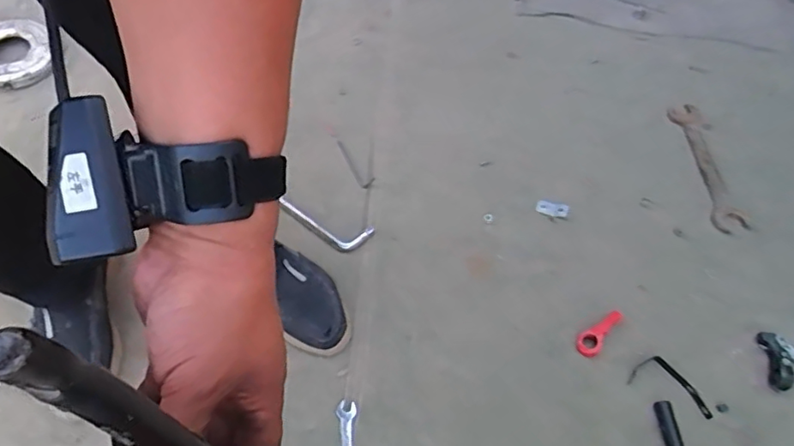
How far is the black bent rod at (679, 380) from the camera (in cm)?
77.2
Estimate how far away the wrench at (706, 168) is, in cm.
95.3
